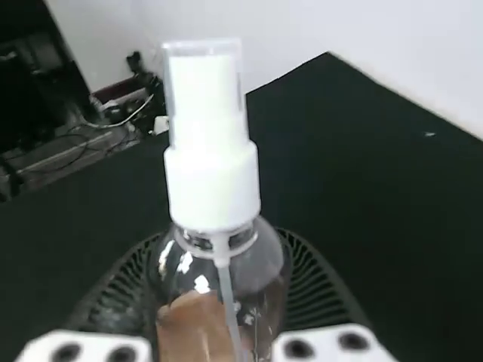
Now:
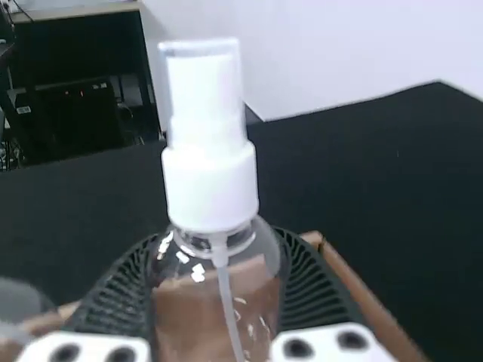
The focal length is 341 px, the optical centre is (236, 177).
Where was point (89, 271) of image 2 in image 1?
[44, 321]
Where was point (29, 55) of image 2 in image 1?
out of view
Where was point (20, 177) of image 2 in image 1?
out of view
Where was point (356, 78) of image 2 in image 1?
[262, 41]
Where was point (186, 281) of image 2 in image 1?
moved
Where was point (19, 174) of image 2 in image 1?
out of view
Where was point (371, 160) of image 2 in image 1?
[262, 159]
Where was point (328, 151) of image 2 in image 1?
hidden
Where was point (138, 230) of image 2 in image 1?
[75, 276]
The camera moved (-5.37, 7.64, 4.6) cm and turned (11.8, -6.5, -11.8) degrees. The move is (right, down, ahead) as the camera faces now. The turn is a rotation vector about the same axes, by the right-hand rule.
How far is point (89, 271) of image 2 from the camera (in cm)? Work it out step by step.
In image 1: (44, 321)
Lens distortion: small
With the camera's turn undone = (44, 321) rotated by (-11.8, 6.5, 11.8) degrees = (43, 357)
Parallax in y = 357 - 271 = 86 px
Pixels from centre = 357 - 177 = 180 px
Depth = (focal length * move down - pixels from centre * move ahead) / parallax = (341 * 7.64 - 180 * 4.6) / 86 = (2605.24 - 828) / 86 = 1777.24 / 86 = 20.7 cm
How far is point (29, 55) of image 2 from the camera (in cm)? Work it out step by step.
In image 1: out of view, so can't triangulate
Depth by eye ≈ 139.0 cm
